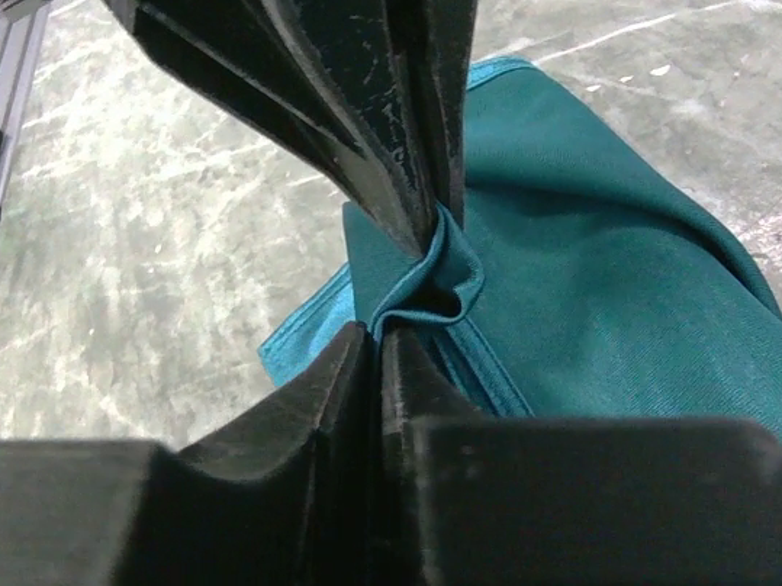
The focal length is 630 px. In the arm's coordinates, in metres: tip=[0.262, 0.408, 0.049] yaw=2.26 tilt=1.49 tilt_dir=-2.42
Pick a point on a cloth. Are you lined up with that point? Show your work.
Cloth: at (614, 319)
Spot straight below the gripper: (377, 337)
Offset right in the image ~ 0.051 m
Offset up in the image ~ 0.007 m
Image right, in the arm's axes = (cos(yaw), sin(yaw)) = (cos(2.26), sin(2.26)) = (-0.636, 0.772)
Image up, in the arm's axes = (-sin(yaw), cos(yaw)) = (-0.772, -0.636)
Move = offset right * image right + offset up * image up = 0.051 * (-0.636, 0.772) + 0.007 * (-0.772, -0.636) = (-0.038, 0.035) m
New position = tip + move = (0.262, 0.408) + (-0.038, 0.035) = (0.224, 0.443) m
Length of the move = sqrt((-0.038)**2 + 0.035**2) = 0.052 m
Lined up (within 0.02 m)? 0.052 >= 0.02, so no
